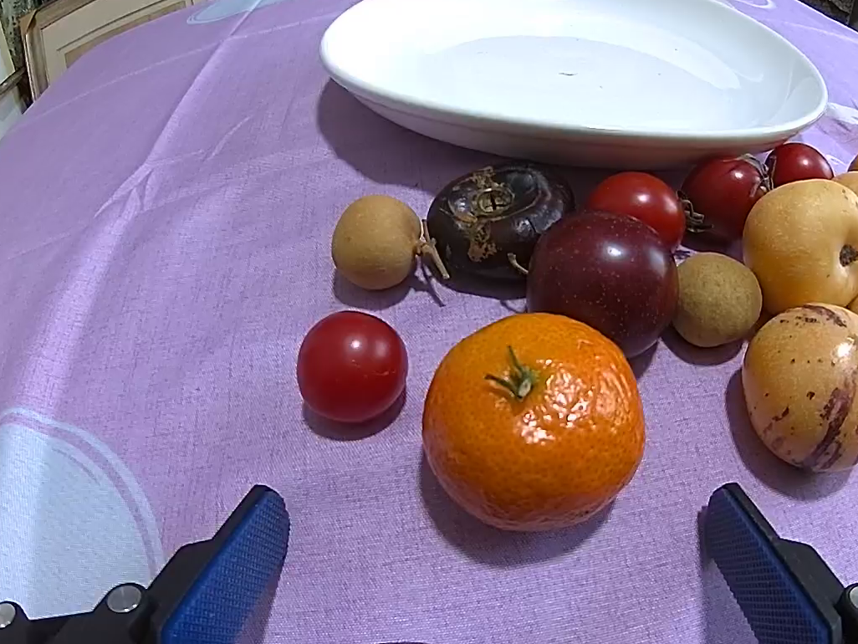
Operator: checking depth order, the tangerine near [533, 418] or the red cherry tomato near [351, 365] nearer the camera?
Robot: the tangerine
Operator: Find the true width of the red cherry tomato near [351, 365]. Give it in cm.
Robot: 2.7 centimeters
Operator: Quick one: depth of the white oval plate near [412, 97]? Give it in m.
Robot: 0.159 meters
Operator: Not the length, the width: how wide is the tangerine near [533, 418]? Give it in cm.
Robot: 4.3 centimeters
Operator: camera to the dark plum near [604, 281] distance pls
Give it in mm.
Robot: 117 millimeters
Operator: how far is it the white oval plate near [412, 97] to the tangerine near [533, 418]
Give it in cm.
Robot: 12.5 centimeters
